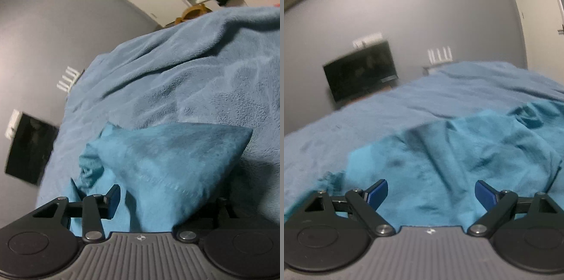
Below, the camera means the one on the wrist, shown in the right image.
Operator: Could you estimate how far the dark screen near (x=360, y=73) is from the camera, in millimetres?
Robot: 1815mm
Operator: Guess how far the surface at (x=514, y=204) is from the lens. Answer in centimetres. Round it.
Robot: 8cm
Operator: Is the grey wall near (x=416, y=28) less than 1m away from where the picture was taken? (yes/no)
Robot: No
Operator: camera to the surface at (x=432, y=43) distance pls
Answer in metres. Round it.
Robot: 1.99m
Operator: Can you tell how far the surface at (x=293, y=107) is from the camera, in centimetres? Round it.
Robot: 179cm
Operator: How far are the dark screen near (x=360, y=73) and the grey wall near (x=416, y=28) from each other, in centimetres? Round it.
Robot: 100cm
